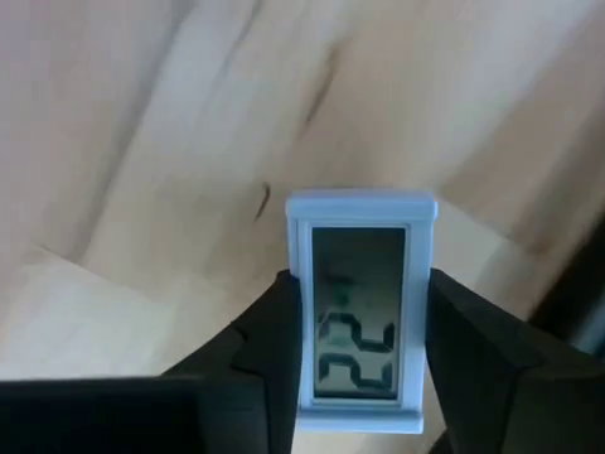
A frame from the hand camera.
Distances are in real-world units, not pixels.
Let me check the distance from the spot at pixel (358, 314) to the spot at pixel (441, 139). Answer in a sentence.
From the spot at pixel (358, 314) to the spot at pixel (441, 139) it is 0.06 m.
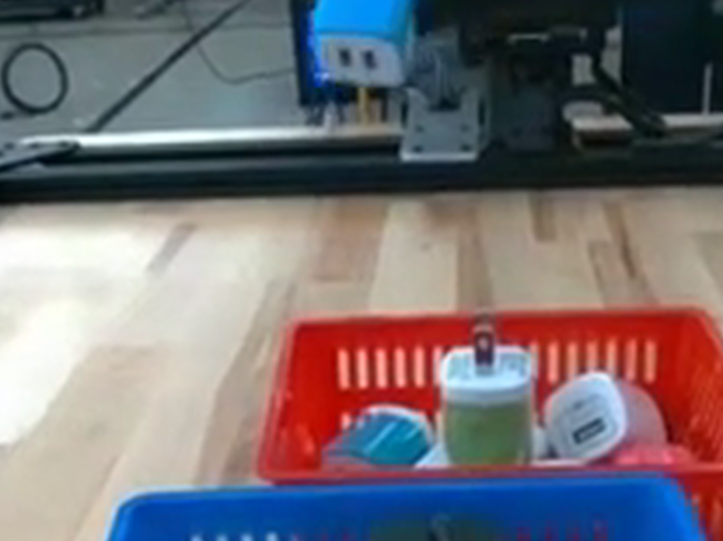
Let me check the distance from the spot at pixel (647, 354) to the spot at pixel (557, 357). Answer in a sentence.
From the spot at pixel (647, 354) to the spot at pixel (557, 357) it is 0.03 m.
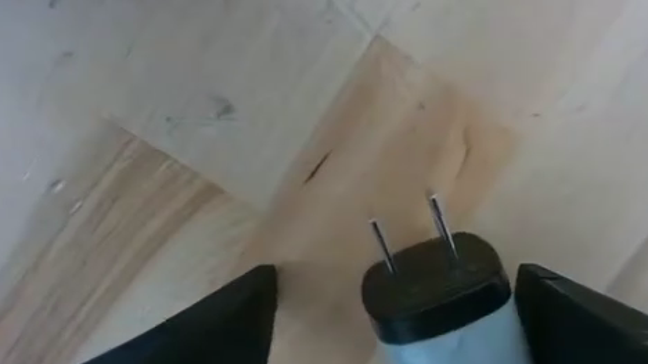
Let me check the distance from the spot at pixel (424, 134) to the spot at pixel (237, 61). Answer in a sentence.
From the spot at pixel (424, 134) to the spot at pixel (237, 61) it is 0.04 m.
